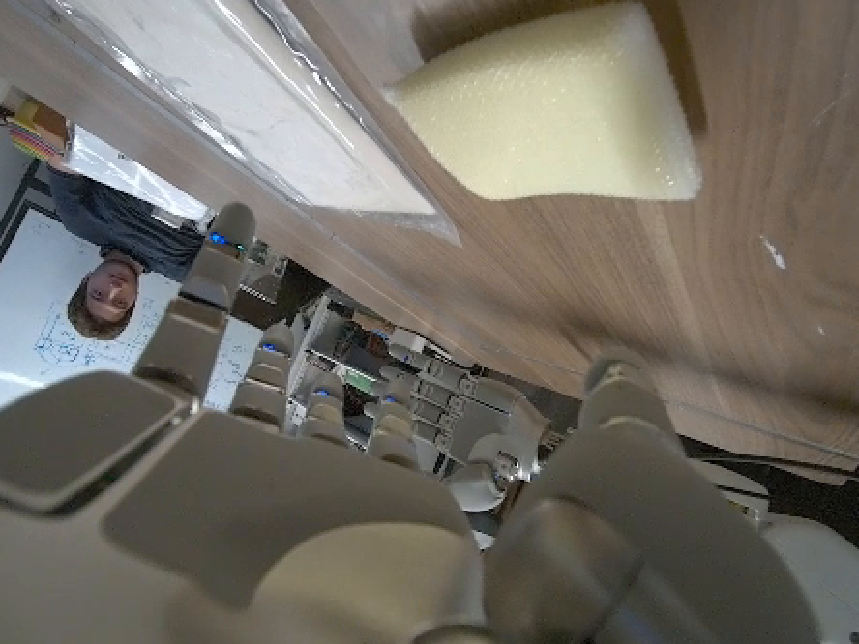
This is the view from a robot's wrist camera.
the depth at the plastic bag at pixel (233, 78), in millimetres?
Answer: 251 mm
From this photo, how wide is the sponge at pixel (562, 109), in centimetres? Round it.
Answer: 6 cm
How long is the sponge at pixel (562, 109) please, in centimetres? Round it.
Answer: 9 cm
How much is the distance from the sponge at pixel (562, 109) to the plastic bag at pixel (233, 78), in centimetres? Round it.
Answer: 20 cm
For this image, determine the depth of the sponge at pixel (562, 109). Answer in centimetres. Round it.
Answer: 14 cm
